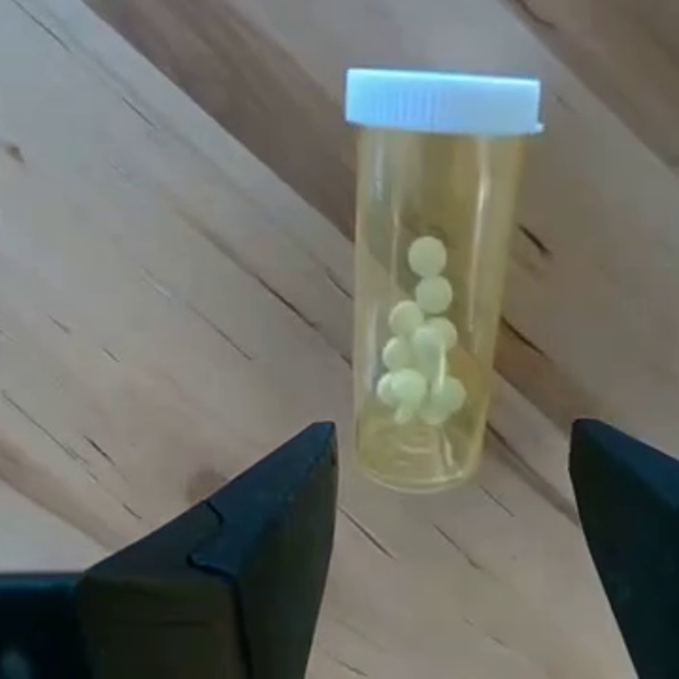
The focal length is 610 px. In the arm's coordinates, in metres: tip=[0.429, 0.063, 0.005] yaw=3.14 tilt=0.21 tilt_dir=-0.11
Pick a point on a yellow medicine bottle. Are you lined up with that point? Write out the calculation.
Yellow medicine bottle: at (434, 283)
Going straight down, the gripper lands at: (466, 438)
Offset right in the picture ≈ -0.007 m
Offset up in the picture ≈ 0.028 m
Picture right, in the arm's axes = (cos(yaw), sin(yaw)) = (cos(3.14), sin(3.14)) = (-1.000, 0.002)
Picture up, in the arm's axes = (-sin(yaw), cos(yaw)) = (-0.002, -1.000)
Move = offset right × picture right + offset up × picture up = -0.007 × (-1.000, 0.002) + 0.028 × (-0.002, -1.000) = (0.007, -0.028) m
Target = tip + move = (0.429, 0.063) + (0.007, -0.028) = (0.436, 0.035) m
Length of the move = √(0.007² + (-0.028)²) = 0.029 m
Lined up (within 0.02 m)? 0.029 ≥ 0.02, so no
